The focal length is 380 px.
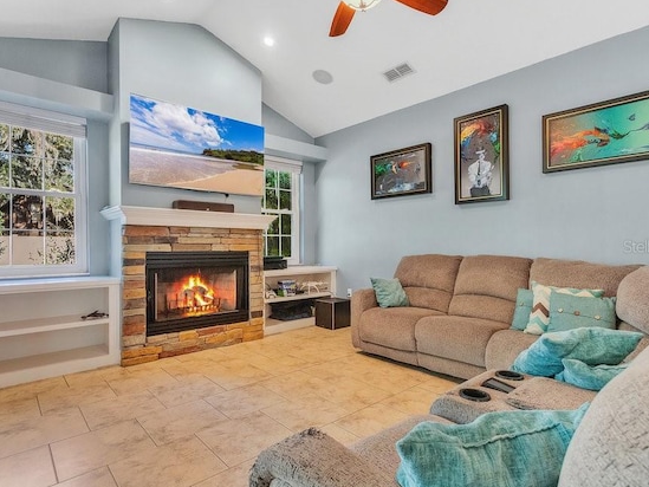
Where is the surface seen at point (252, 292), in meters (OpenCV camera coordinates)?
(-0.82, 0.56, 4.29)

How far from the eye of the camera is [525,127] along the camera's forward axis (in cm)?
353

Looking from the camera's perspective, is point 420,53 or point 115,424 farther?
point 420,53

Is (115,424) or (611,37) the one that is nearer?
(115,424)

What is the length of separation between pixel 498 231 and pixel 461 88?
152cm

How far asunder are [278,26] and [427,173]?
218cm

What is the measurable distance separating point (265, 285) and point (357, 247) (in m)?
1.32

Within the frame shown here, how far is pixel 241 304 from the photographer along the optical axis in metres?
4.25

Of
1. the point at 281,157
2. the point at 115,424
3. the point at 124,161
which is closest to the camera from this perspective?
the point at 115,424

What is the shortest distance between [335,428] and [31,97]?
365cm

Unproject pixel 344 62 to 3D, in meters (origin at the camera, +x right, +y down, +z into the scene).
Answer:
(0.21, -1.94, 4.08)

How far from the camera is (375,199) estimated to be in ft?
15.8

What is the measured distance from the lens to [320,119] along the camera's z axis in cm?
521

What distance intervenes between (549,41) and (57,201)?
4688 mm

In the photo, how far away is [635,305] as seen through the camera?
2.20m

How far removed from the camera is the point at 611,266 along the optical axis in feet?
9.26

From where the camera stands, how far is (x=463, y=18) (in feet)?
10.6

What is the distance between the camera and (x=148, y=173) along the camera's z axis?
358 centimetres

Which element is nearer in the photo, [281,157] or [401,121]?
[401,121]

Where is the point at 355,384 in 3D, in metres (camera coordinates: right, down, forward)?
(0.24, 1.11, 2.97)

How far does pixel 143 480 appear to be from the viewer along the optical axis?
1767 mm

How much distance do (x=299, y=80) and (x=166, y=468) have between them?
13.6 ft

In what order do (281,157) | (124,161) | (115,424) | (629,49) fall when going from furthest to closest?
(281,157) > (124,161) > (629,49) > (115,424)
